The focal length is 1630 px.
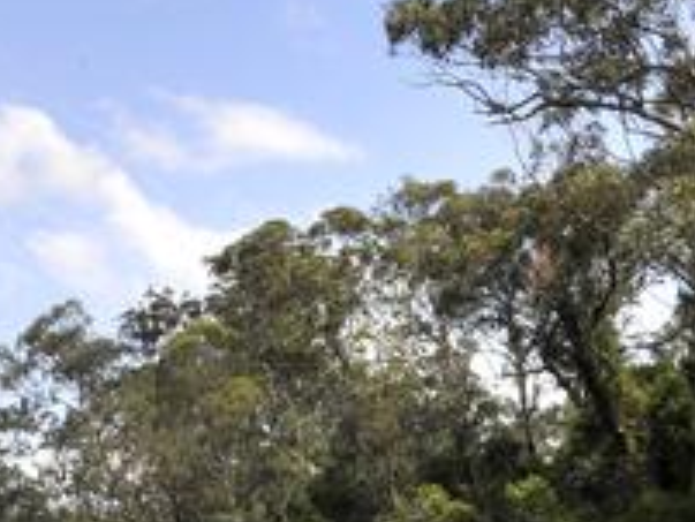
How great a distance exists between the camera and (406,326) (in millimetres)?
62033

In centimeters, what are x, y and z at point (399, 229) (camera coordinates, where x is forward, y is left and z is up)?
(6304, -189, 118)

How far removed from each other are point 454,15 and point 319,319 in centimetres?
2911

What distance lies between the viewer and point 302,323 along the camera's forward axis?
6835 cm

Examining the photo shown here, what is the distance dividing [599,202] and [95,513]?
39.9 meters

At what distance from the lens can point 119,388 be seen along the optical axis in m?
78.8

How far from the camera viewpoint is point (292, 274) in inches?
2697

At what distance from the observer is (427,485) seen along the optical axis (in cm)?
5932

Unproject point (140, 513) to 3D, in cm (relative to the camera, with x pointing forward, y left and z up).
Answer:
(7545, 968, -1178)

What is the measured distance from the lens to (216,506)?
72804 millimetres

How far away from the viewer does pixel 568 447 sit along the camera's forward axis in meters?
55.3

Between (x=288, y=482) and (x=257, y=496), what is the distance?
278cm

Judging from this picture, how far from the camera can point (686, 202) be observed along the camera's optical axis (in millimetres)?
31614

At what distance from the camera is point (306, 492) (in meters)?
67.4

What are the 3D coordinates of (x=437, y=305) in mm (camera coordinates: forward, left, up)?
(54996, -2904, -1500)
